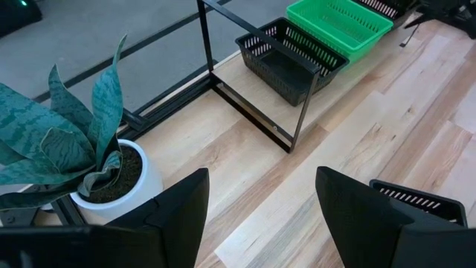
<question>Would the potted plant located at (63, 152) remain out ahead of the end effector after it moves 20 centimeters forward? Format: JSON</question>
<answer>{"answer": false}</answer>
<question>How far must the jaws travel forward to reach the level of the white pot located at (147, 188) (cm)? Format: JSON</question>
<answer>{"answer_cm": 17.7}</answer>
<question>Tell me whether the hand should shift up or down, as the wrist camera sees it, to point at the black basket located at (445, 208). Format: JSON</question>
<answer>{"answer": "down"}</answer>
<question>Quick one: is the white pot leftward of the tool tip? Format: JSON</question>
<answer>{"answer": true}</answer>
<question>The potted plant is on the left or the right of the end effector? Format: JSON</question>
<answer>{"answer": "left"}</answer>
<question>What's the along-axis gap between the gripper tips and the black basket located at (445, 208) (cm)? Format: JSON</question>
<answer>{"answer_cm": 16.4}</answer>
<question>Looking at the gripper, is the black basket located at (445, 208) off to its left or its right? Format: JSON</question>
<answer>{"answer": "right"}</answer>
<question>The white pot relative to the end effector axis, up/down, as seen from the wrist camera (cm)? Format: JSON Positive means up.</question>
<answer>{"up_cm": -11.7}</answer>
